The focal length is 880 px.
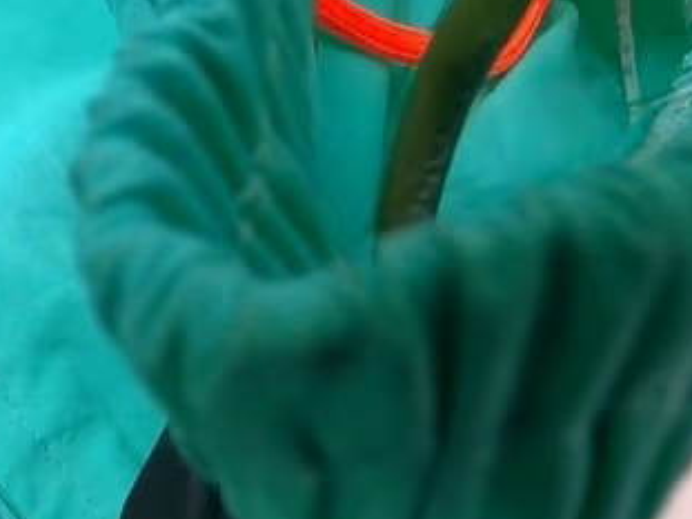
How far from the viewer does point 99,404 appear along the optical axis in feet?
0.345

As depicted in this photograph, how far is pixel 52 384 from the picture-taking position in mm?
106

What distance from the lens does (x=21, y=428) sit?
0.104 metres

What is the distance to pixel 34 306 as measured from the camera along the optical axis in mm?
109

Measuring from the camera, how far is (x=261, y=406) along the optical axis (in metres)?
0.059
